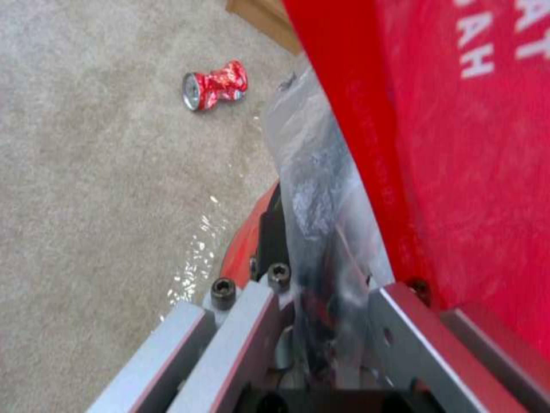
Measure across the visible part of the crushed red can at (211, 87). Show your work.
Real size ≈ 13.7 cm
Endpoints: (182, 96), (247, 77)
Size in the image = √((247 − 182)² + (96 − 77)²) = 68 px
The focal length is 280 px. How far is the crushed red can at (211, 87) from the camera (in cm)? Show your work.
Depth = focal length × real size ÷ size in the image = 280 × 13.7 ÷ 68 = 56.4 cm
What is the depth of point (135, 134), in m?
0.49
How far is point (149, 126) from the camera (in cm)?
50.9
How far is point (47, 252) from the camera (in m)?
0.36
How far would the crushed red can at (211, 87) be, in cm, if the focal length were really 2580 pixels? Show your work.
Depth = focal length × real size ÷ size in the image = 2580 × 13.7 ÷ 68 = 519.8 cm
